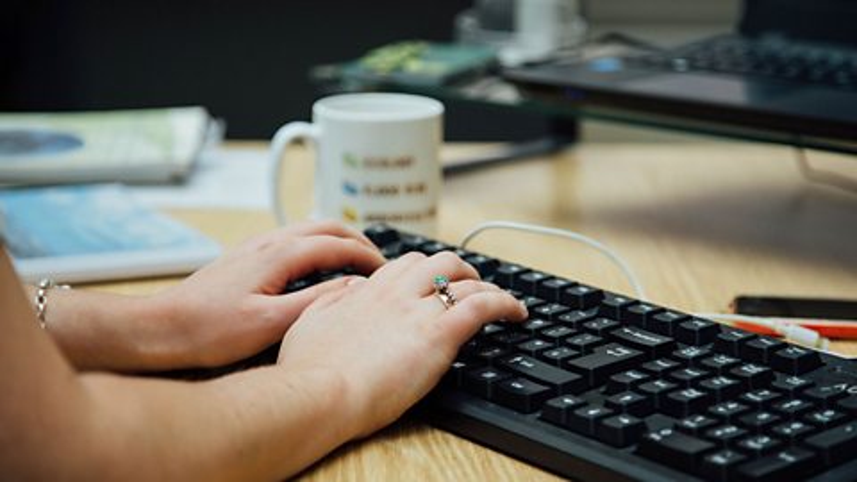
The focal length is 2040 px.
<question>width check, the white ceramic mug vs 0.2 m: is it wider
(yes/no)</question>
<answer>No</answer>
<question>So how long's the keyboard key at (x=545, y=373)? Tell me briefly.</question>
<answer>close to 0.05 m</answer>
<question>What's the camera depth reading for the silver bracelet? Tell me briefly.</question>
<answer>The camera is 1.21 m from the silver bracelet.</answer>
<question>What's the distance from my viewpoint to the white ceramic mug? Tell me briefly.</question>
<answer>Its depth is about 1.42 m.</answer>
